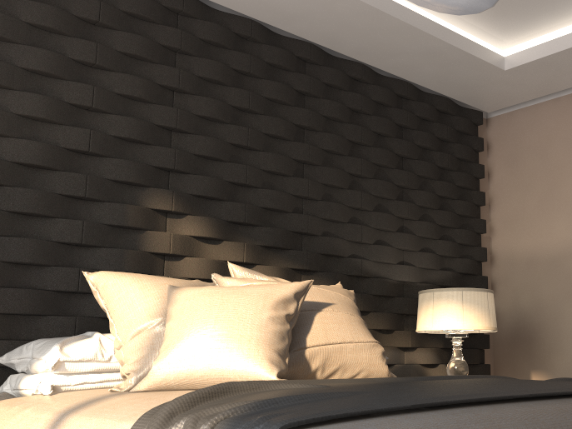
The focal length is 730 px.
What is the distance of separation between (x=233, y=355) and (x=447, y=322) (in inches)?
73.2

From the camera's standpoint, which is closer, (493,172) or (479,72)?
(479,72)

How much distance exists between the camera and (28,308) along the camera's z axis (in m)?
3.06

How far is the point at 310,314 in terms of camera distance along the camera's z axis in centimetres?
267

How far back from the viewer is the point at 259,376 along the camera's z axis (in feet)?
7.51

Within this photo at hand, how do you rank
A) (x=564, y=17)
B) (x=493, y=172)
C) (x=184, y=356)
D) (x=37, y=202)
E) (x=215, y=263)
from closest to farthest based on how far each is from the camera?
(x=184, y=356)
(x=37, y=202)
(x=215, y=263)
(x=564, y=17)
(x=493, y=172)

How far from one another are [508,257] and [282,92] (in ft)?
6.82

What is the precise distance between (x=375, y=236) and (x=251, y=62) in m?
1.24

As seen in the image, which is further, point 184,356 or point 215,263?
point 215,263

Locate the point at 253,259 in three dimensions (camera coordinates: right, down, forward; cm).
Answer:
(-16, 23, 375)

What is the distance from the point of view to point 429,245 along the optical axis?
4.63 m

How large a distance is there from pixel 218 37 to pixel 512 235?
8.10 ft

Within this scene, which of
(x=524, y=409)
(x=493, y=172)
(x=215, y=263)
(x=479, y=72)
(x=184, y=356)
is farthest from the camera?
(x=493, y=172)

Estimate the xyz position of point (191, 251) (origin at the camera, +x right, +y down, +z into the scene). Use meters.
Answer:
(-0.43, 0.17, 3.57)

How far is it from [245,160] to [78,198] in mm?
890

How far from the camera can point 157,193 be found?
3.49 meters

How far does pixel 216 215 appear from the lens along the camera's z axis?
3.68 meters

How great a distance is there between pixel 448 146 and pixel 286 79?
4.56 feet

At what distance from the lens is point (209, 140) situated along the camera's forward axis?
369cm

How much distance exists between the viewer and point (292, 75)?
4.11 m

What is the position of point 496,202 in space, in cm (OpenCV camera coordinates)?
(151, -9, 513)

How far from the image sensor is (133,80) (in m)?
3.49
